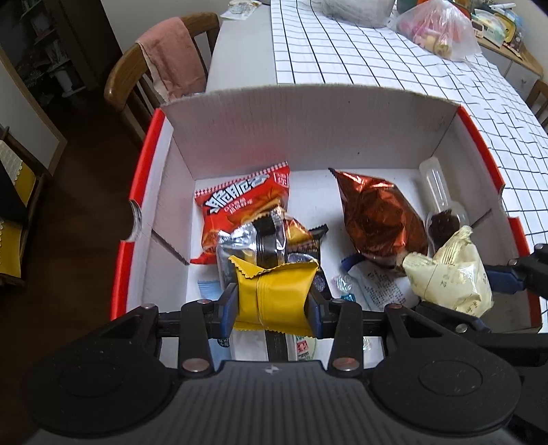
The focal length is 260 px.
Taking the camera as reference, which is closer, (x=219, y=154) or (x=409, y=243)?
(x=409, y=243)

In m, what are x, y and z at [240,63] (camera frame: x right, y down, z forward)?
(-0.054, -0.288, 0.382)

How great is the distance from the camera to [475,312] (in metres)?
0.12

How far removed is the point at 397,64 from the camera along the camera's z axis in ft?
1.24

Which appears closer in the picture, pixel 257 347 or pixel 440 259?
pixel 440 259

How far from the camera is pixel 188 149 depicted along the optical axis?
229mm

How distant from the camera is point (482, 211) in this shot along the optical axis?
0.17 meters

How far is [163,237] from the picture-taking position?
18.3cm

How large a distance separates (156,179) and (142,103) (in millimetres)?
496

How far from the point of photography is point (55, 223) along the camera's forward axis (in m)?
1.13

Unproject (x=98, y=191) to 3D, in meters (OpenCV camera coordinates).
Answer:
(-0.977, -0.206, 1.205)

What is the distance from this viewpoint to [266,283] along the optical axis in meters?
0.14

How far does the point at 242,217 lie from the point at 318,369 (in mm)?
154

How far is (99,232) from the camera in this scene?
108.9 cm

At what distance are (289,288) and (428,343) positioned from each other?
0.08 meters

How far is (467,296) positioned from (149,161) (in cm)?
22.7

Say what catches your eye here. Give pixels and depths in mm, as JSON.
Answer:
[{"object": "corrugated cardboard box", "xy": [308, 120], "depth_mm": 210}, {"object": "glossy yellow packet", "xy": [274, 294], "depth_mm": 133}]

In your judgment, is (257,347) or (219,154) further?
(219,154)
